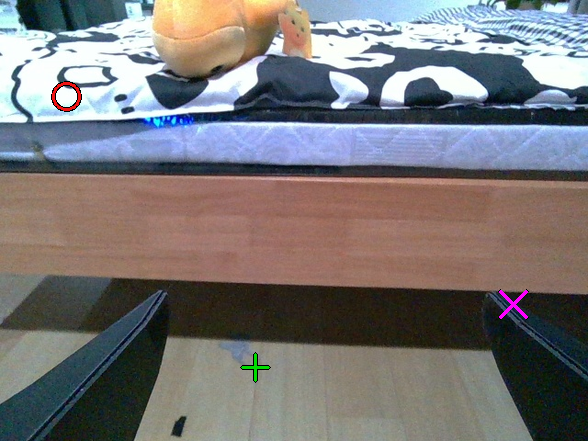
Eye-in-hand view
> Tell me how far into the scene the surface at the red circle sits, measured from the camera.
Approximately 41.7 cm.
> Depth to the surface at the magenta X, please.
Maybe 9.2 cm.
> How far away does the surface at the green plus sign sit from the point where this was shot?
Approximately 68.5 cm.
